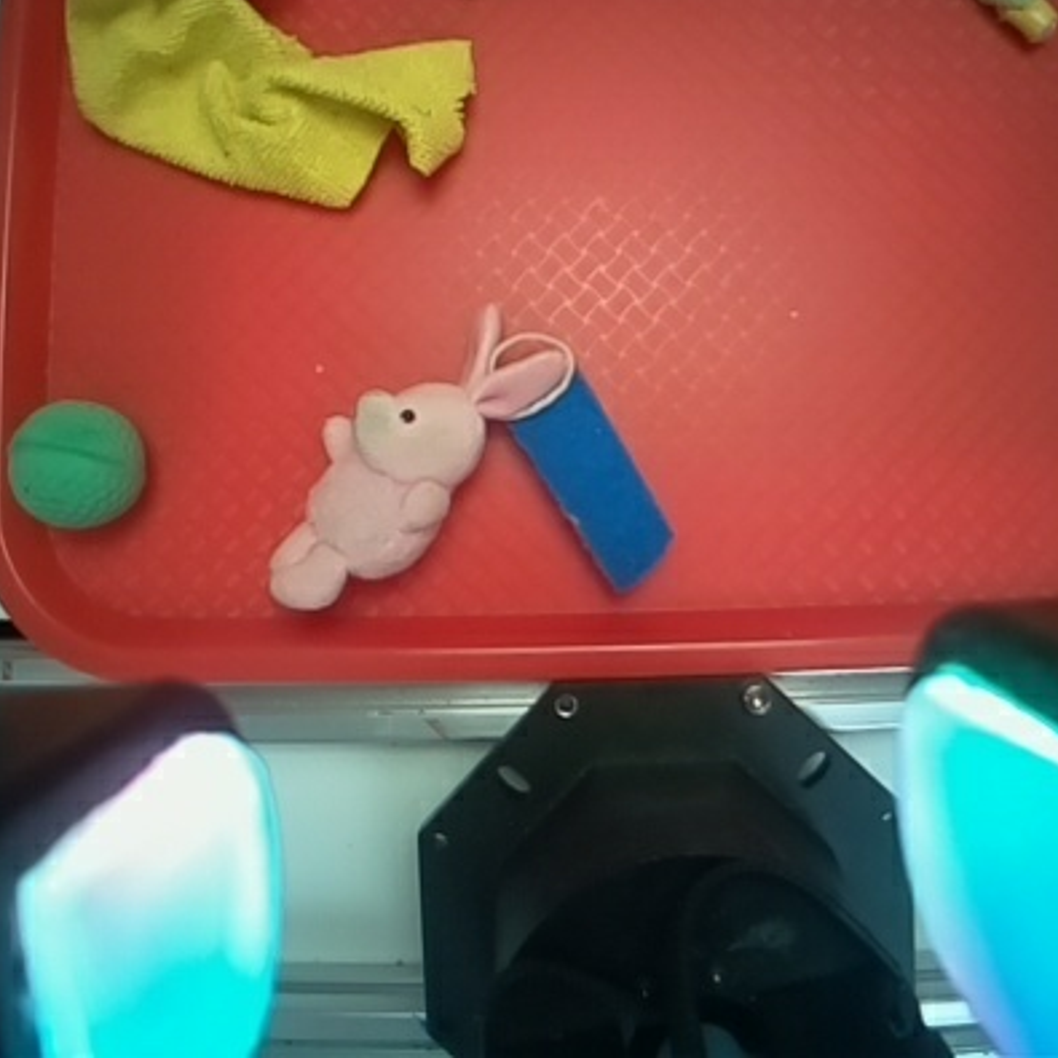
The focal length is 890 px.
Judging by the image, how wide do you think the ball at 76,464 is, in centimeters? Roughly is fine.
4 cm or so.
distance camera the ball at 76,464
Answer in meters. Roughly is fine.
I'd estimate 0.25 m.
